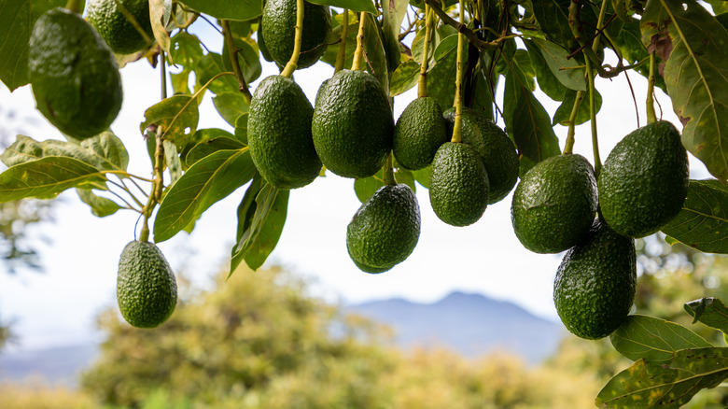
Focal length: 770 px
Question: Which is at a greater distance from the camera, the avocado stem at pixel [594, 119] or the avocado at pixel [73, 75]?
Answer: avocado stem

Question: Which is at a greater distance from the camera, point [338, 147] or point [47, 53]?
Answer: point [338, 147]

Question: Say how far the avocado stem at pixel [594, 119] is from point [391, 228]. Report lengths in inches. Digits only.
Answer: 8.3

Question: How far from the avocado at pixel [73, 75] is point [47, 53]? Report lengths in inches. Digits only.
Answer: 1.0

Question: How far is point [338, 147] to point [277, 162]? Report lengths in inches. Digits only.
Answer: 2.4

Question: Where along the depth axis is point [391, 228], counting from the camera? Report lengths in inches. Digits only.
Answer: 28.8

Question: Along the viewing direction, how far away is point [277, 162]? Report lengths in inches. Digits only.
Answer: 27.3

